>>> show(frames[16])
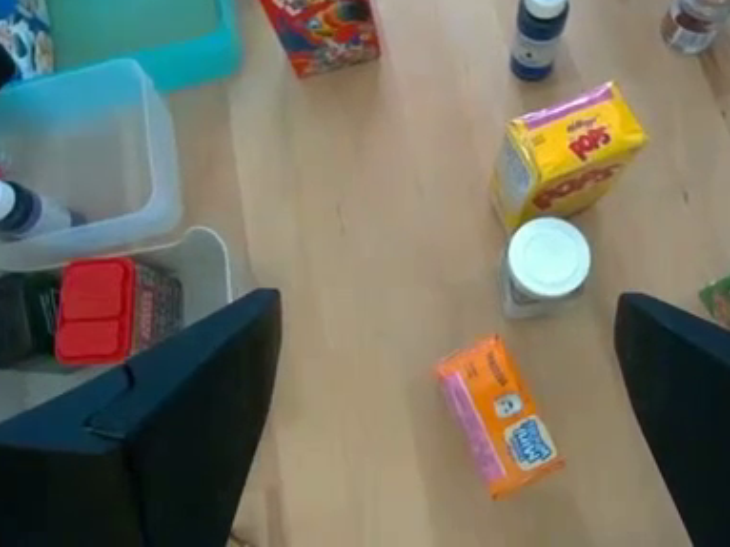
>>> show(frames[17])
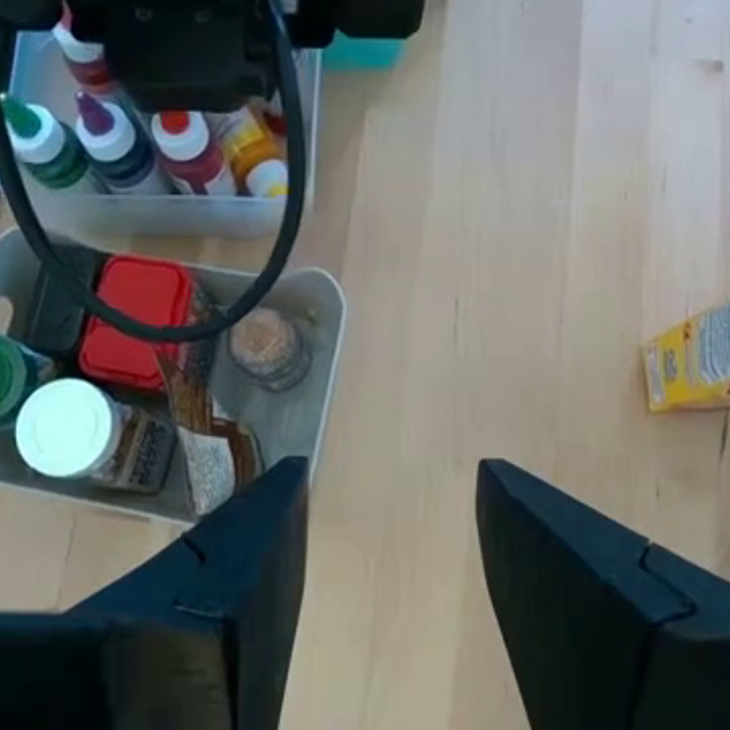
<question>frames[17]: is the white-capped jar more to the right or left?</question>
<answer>left</answer>
